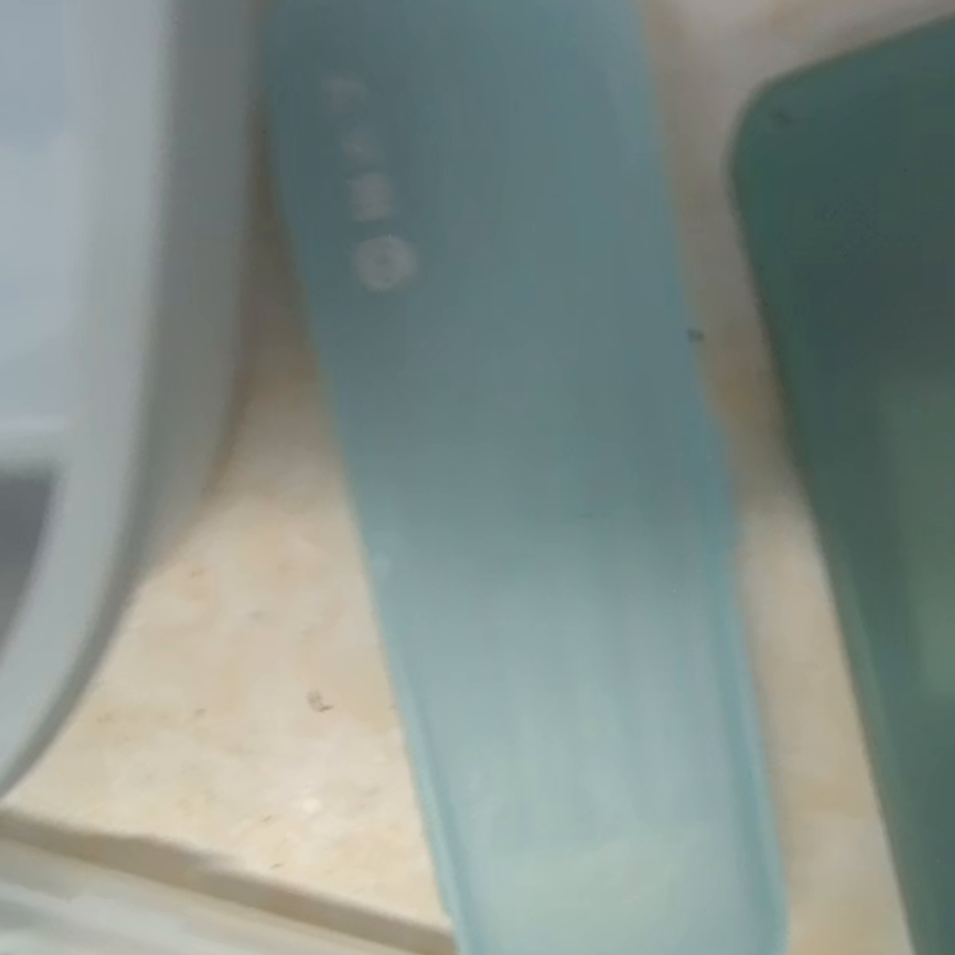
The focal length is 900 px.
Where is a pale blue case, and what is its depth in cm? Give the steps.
Position in the image: (458, 59)
Edge pixels: (355, 502), (716, 432)
Size in pixels = √((716 - 355)² + (502 - 432)²) = 368 px
Real size ≈ 7.4 cm
Depth = focal length · real size / size in pixels = 900 · 7.4 / 368 = 18.1 cm
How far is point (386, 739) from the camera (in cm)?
20.6
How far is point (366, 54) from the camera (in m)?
0.170
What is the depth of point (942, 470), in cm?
16.7
